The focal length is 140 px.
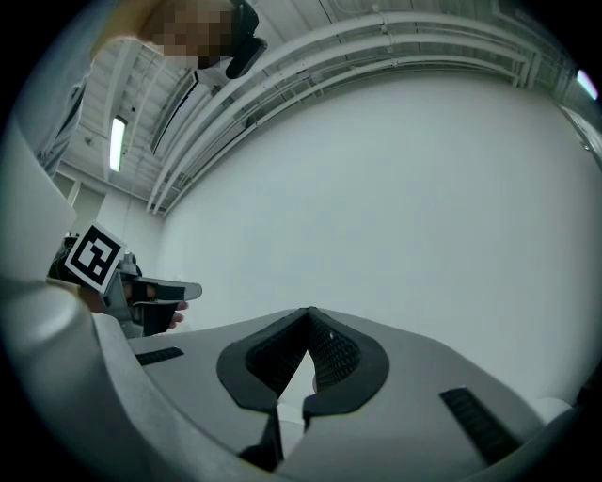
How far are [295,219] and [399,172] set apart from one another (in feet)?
1.587

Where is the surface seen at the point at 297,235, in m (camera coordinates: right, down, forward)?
(-0.039, -0.015, 0.616)

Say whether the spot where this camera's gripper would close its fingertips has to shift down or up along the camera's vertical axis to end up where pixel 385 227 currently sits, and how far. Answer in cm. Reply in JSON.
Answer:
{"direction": "up", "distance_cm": 9.4}

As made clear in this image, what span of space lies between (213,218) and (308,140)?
0.943m

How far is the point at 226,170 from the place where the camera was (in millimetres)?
1217

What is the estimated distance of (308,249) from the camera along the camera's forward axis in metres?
0.573

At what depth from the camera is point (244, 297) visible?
666mm

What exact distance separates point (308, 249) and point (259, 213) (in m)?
0.399

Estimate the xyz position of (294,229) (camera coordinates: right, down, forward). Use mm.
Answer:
(-53, -45, 632)

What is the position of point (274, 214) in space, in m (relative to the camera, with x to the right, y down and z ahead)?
(-0.170, -0.131, 0.723)

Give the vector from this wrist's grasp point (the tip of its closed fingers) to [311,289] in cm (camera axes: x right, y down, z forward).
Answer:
(2.6, 13.7, 41.2)

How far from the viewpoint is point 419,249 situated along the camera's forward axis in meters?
0.385

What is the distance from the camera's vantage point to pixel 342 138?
2.160 ft

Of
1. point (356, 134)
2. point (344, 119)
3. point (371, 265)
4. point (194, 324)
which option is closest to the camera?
point (371, 265)

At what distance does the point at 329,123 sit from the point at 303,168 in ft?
1.259

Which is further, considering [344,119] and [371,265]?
[344,119]

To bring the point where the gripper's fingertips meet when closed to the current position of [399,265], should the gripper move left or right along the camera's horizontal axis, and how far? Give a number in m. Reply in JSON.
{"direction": "right", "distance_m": 0.302}

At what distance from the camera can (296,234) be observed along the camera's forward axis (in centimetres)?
62.0

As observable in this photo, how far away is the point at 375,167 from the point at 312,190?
0.299 meters

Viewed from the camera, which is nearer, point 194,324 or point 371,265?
point 371,265

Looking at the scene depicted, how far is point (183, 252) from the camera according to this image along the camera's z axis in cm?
123.1

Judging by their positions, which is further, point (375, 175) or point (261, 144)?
point (261, 144)

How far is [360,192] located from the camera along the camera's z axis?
53.4 cm

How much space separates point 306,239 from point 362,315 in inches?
14.02

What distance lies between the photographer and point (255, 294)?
2.096 feet

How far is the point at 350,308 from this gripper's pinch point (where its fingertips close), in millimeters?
405

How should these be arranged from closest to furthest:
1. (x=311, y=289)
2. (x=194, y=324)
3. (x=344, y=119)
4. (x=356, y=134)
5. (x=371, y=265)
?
(x=371, y=265), (x=311, y=289), (x=356, y=134), (x=344, y=119), (x=194, y=324)
